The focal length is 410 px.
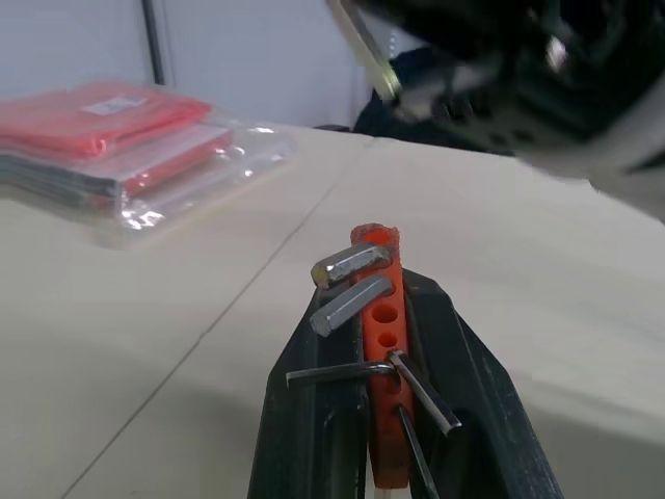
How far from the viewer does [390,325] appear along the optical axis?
7.0 cm

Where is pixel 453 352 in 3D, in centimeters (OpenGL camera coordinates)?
(1.9, -1.6, -6.5)

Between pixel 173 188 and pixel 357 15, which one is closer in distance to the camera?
pixel 357 15

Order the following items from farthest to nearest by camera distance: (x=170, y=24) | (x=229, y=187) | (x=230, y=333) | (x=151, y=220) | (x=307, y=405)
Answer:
(x=170, y=24)
(x=229, y=187)
(x=151, y=220)
(x=230, y=333)
(x=307, y=405)

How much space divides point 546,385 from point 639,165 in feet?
0.515

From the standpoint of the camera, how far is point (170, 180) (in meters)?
0.370

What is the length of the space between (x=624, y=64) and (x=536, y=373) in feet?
0.613

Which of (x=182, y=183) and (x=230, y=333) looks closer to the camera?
(x=230, y=333)

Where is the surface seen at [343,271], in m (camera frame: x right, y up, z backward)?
(0.002, -0.004, -0.072)

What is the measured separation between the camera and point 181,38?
0.901 meters

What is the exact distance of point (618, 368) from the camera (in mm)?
236

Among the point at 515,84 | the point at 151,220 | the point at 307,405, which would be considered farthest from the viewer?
the point at 151,220

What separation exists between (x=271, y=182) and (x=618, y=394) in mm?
351

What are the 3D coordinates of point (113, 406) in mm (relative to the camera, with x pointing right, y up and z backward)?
(-107, -76, -199)

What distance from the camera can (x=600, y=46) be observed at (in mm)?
86

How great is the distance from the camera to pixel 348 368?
61 millimetres

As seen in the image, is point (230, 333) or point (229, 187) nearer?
point (230, 333)

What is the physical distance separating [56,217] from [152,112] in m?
0.142

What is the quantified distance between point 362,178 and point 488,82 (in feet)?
1.252

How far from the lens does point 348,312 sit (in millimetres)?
67

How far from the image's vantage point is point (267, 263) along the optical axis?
312 millimetres

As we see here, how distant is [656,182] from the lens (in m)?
0.113

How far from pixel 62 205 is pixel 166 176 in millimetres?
94
